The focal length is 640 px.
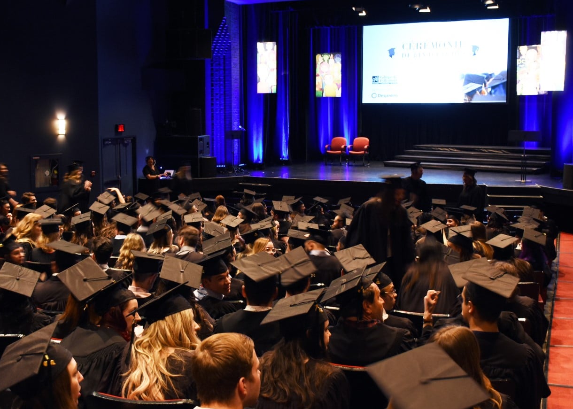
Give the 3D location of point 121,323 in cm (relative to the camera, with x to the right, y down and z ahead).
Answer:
(-94, 68, 366)

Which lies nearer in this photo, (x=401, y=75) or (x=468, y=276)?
(x=468, y=276)

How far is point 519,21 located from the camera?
1766cm

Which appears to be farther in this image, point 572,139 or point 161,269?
point 572,139

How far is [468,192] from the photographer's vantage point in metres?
11.1

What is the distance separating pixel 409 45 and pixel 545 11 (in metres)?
3.73

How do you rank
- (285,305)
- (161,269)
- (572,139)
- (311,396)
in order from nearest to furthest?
(311,396)
(285,305)
(161,269)
(572,139)

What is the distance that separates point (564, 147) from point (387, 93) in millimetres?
5796

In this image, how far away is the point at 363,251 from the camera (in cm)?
534

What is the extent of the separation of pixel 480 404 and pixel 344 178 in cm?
1291

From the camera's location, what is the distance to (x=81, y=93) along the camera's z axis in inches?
566

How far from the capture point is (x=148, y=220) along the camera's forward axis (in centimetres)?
761

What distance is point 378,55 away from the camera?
19.1 m

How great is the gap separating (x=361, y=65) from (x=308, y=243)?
14499mm

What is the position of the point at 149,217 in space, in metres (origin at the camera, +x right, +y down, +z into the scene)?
(-1.63, 0.15, 7.66)

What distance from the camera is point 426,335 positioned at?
156 inches

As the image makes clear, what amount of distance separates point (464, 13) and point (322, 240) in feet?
45.2

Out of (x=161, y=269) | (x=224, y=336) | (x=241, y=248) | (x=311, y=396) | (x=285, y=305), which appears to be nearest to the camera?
(x=224, y=336)

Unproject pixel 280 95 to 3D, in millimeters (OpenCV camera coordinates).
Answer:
(-192, -3297, 19483)

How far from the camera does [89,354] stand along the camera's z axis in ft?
10.7

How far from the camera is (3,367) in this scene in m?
2.13

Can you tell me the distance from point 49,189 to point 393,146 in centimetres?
1074

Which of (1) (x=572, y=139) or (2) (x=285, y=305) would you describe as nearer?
(2) (x=285, y=305)
